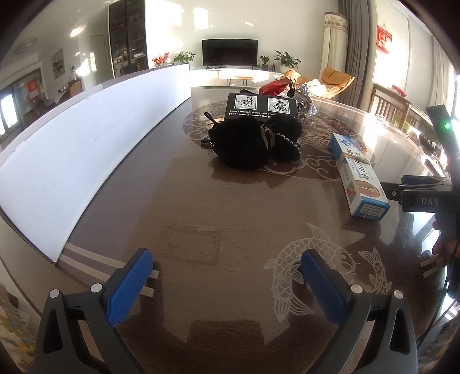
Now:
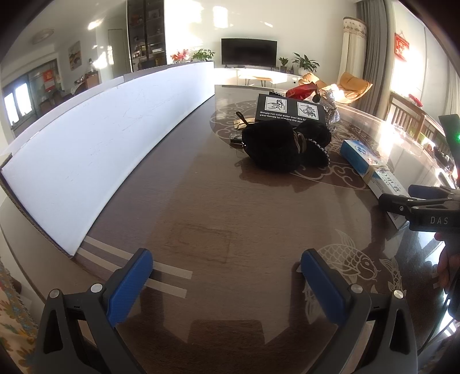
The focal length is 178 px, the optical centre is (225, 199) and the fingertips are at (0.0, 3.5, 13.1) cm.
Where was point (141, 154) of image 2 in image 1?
[114, 162]
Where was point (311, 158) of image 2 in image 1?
[281, 153]
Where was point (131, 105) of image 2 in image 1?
[103, 115]
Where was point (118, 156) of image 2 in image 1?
[93, 165]
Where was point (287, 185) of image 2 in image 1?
[260, 181]
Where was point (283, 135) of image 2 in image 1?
[250, 132]
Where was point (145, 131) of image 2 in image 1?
[119, 138]
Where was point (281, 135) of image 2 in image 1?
[247, 132]
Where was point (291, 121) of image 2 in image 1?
[260, 117]
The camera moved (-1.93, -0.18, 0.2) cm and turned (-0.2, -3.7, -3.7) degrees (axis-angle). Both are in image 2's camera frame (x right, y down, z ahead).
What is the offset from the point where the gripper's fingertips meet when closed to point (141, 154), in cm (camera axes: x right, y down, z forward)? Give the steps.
In image 1: (114, 162)
Lens distortion: too large to triangulate
Depth: about 19.5 cm
Right of the camera: about -10.3 cm
Down from the camera: about -5.5 cm
From the fingertips = (right, down, depth) - fingertips = (-10.3, -5.5, 19.5) - (0.0, 3.5, 13.1) = (-10.3, -9.0, 6.4) cm
If I closed now, would that point be between the fingertips? no
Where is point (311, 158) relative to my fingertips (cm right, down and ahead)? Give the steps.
In image 1: (281, 153)
Lens distortion: too large to triangulate
Depth: about 18.0 cm
Right of the camera: about 9.8 cm
Down from the camera: about -4.6 cm
From the fingertips = (right, down, depth) - fingertips = (9.8, -4.6, 18.0) - (0.0, 3.5, 13.1) = (9.8, -8.1, 4.9) cm
If I closed now, would that point be between the fingertips? no
